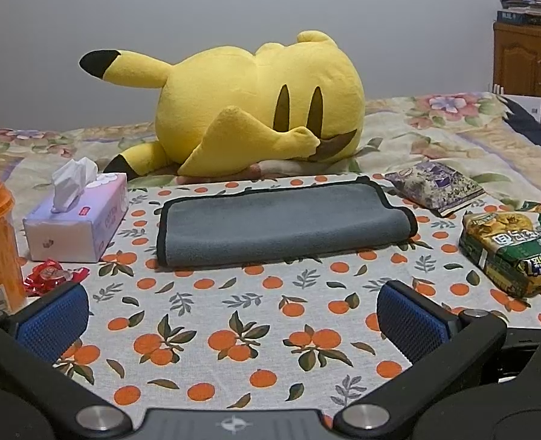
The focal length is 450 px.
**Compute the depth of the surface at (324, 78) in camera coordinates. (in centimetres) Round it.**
Approximately 76 cm

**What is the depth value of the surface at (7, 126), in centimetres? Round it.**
Approximately 171 cm

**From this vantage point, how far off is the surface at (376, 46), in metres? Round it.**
Approximately 1.80 m

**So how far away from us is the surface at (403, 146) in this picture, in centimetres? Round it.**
Approximately 91 cm

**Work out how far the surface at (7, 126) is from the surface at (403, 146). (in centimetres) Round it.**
Approximately 167 cm

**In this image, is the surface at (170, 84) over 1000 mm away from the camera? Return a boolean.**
False

